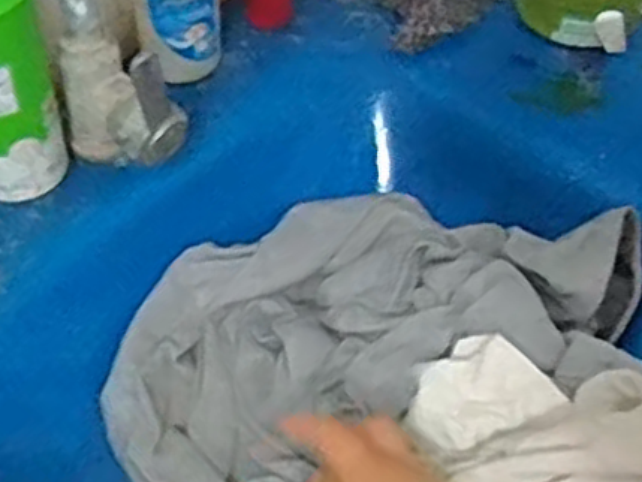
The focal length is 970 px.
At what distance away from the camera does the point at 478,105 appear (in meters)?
0.728

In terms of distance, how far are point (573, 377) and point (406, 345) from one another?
0.354 feet

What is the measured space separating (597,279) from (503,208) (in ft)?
0.332

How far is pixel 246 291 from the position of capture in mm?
697

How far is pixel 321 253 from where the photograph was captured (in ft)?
2.370

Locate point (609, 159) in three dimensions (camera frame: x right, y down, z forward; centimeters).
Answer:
(20.6, -5.9, 69.9)

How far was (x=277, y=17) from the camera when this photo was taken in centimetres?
75.9

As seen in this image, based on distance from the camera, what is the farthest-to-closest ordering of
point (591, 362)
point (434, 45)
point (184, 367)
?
point (434, 45) → point (184, 367) → point (591, 362)

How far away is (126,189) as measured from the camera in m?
0.690

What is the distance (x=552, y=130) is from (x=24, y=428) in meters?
0.420

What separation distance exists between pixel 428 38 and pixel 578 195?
0.534 feet

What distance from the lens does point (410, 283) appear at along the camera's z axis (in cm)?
67.7

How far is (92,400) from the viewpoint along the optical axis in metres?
0.639

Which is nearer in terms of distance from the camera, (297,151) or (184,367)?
(184,367)

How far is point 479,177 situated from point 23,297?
335 millimetres

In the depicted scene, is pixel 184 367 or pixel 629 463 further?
pixel 184 367

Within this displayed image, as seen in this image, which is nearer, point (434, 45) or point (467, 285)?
point (467, 285)

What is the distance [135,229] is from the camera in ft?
2.265

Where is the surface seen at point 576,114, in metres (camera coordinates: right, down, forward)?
(0.189, -0.095, 0.723)

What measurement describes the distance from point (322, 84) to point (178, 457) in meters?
0.298

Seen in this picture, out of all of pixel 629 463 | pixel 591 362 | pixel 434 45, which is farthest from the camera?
pixel 434 45

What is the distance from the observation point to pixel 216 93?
0.728 m

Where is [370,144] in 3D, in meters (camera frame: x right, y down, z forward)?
(0.037, -0.074, 0.738)
